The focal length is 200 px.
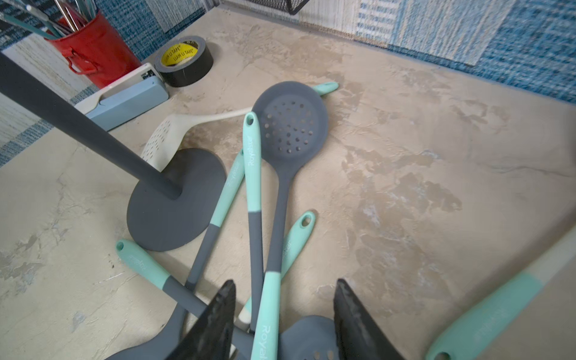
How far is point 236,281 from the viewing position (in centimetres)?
21.8

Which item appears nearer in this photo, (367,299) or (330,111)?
(367,299)

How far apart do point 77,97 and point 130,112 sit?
0.248m

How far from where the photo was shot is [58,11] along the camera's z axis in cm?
32.9

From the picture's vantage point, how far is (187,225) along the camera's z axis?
0.829 ft

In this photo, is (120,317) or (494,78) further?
(494,78)

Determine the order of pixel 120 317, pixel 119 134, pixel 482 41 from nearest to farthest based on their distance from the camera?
pixel 120 317 → pixel 482 41 → pixel 119 134

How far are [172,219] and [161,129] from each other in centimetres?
12.2

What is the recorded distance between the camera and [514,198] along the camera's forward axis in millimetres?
210

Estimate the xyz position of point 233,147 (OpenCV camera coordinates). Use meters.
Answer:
(-0.081, -0.045, 0.300)

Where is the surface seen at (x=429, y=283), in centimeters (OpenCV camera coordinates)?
(13.0, 8.9, 19.0)

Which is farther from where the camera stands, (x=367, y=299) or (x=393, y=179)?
(x=393, y=179)

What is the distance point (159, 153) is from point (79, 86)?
0.419m

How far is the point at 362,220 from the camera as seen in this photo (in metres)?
0.224

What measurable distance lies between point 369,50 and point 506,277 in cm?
33.6

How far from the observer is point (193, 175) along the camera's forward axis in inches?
11.17

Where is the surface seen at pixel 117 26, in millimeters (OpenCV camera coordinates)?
(-395, -332, 462)

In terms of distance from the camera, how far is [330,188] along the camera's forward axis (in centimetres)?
24.6

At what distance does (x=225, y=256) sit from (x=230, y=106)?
225 mm

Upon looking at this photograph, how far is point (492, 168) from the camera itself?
0.743 feet

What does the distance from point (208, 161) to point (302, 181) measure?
138 mm

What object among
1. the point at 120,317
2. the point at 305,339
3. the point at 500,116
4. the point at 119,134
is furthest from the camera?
the point at 119,134

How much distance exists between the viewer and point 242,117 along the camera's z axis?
0.324 m
